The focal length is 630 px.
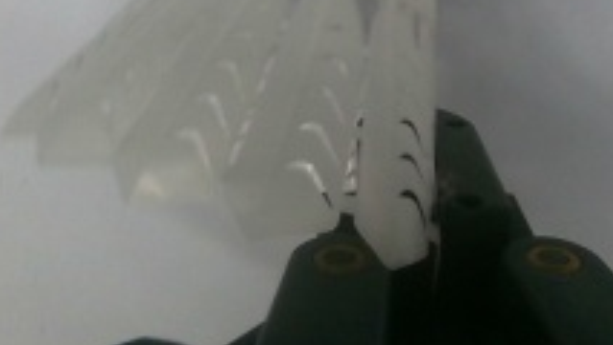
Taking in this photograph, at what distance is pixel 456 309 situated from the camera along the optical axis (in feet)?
0.245

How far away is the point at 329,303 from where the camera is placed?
0.065 metres

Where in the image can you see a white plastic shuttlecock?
(300, 53)

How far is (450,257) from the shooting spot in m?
0.074

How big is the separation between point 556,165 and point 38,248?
0.108 m

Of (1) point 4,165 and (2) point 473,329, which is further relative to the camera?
(1) point 4,165

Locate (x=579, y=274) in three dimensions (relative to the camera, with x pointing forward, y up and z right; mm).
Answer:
(66, -11, 29)

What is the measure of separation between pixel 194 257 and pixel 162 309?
0.014 metres

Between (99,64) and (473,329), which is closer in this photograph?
(473,329)

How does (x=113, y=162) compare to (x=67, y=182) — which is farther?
(x=67, y=182)

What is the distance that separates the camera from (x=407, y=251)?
3.01 inches

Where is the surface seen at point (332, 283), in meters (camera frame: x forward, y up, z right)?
(0.069, -0.012, 0.003)

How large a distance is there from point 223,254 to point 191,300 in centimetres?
1.3

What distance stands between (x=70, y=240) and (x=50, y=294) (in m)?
0.013

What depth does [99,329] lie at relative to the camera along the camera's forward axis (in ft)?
0.457

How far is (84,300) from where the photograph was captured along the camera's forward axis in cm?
13.8

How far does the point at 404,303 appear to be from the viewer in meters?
0.076

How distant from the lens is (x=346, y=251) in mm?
75
